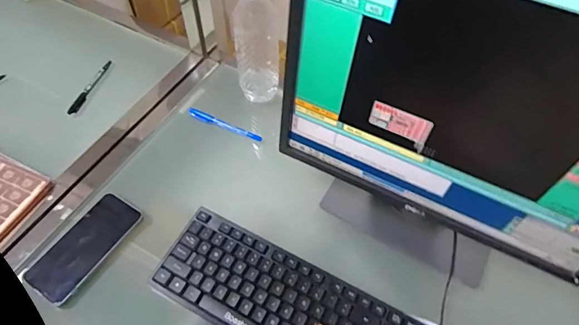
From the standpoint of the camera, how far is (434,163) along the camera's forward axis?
44.9 cm

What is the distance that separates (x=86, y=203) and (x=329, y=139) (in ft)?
1.230

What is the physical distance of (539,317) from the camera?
1.638ft

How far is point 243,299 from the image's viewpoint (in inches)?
19.75

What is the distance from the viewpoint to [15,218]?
22.54 inches

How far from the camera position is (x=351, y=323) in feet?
1.589

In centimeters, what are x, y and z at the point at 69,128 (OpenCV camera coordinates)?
(-45.6, -7.1, 81.8)

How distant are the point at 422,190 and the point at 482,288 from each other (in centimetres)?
18.4

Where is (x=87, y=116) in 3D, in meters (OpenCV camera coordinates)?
(-0.430, -0.099, 0.839)

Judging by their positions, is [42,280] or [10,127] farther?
[10,127]

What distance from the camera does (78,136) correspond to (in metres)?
0.829

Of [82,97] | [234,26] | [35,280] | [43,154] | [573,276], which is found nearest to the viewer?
[573,276]

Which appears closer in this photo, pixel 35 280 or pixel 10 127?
pixel 35 280

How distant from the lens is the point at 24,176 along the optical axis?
23.97 inches

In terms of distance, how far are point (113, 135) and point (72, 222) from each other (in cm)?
16.2

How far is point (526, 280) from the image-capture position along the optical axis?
52.3 centimetres

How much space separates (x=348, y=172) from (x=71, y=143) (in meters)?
0.613

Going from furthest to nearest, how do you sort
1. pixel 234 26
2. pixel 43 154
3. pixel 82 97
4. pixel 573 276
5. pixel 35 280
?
pixel 43 154, pixel 82 97, pixel 234 26, pixel 35 280, pixel 573 276

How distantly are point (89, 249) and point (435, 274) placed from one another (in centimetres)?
48.7

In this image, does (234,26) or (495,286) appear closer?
(495,286)

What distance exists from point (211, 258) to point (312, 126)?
0.729 feet

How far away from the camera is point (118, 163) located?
64.0 cm

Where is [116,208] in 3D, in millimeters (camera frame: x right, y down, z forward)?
(-256, 69, 584)
